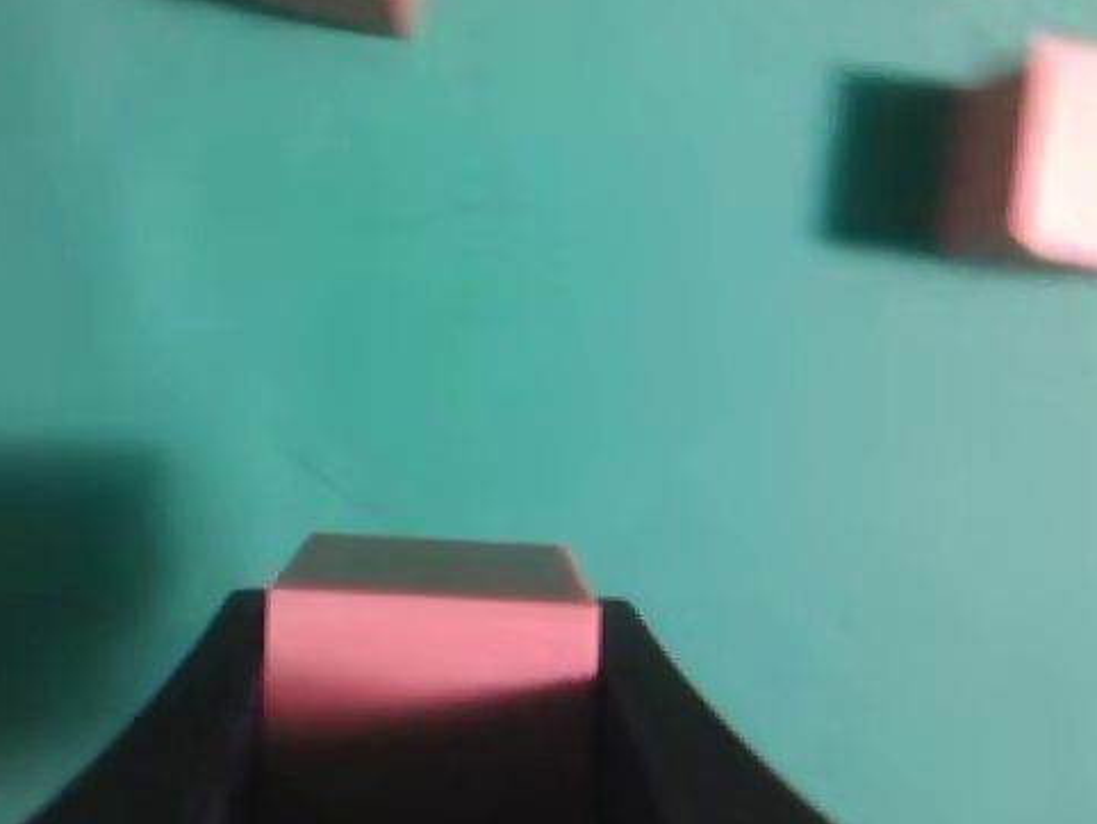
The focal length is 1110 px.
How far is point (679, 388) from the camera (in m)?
0.204
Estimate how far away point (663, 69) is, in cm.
20.2
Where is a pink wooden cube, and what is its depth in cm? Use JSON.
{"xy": [1054, 139], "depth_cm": 17.2}
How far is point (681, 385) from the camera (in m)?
0.204
